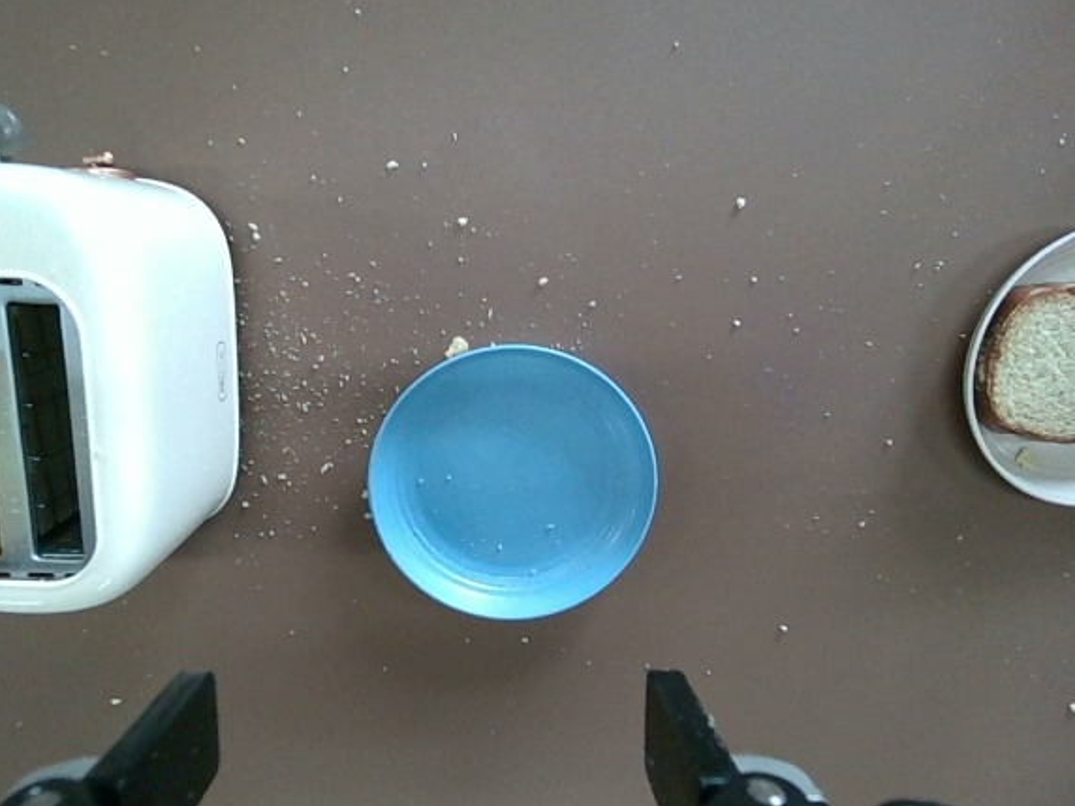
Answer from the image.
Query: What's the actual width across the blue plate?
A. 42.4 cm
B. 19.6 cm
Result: B
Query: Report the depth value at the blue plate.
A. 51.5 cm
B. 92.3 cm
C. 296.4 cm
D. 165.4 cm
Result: A
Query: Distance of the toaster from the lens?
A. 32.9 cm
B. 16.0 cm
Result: A
